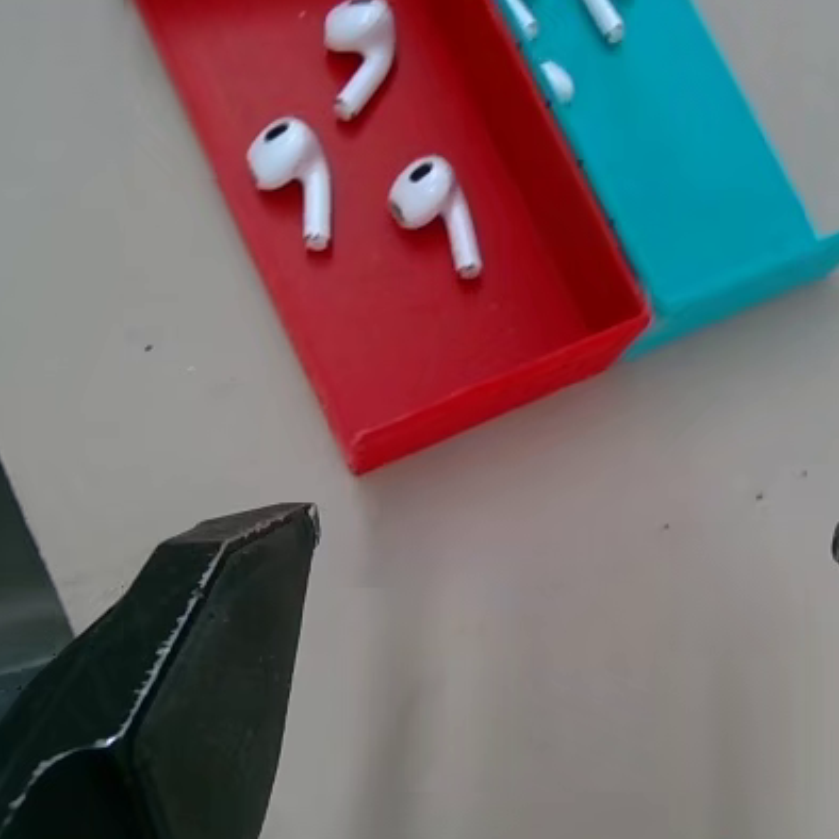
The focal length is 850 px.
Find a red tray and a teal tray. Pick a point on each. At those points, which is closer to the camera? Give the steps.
Red tray: pixel (412, 352), depth ≈ 20.4 cm
Teal tray: pixel (695, 192), depth ≈ 22.8 cm
Comparison: 20.4 < 22.8
Closer to the camera: red tray
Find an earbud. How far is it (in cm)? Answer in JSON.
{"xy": [426, 192], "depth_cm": 20.4}
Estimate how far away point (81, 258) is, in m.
0.197
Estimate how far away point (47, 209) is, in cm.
19.8
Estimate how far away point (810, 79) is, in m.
0.246
